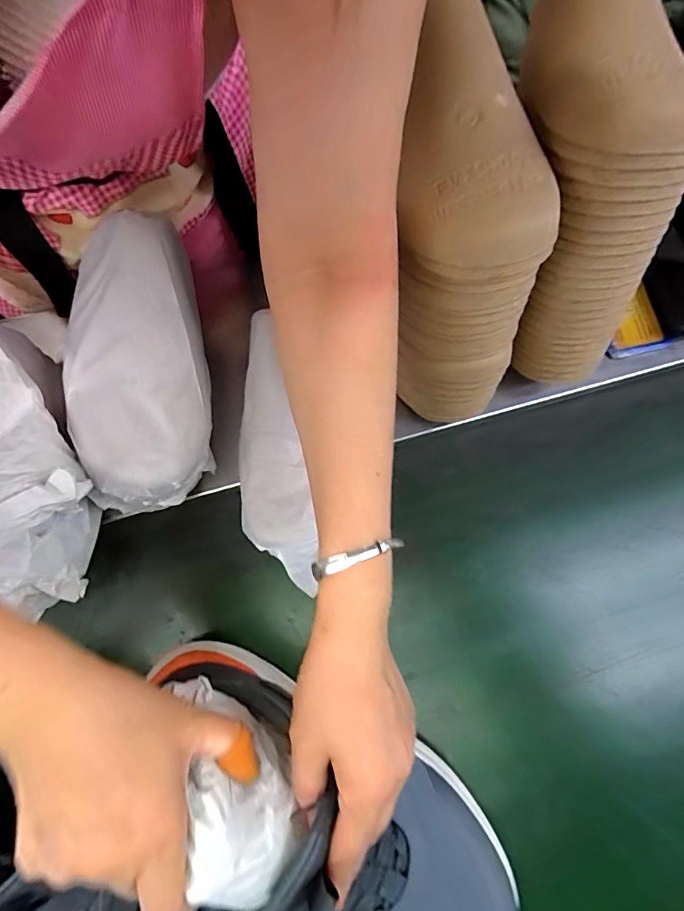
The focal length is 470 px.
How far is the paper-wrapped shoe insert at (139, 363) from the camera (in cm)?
35.2
